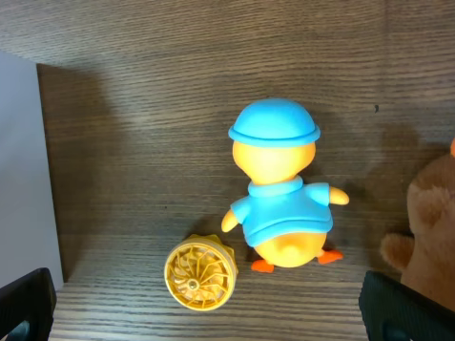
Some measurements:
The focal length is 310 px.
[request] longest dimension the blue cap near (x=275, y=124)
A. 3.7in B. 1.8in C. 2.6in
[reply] B. 1.8in
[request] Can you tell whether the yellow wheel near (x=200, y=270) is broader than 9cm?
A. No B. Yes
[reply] A. No
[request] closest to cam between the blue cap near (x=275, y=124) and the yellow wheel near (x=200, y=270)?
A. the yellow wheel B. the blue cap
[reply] B. the blue cap
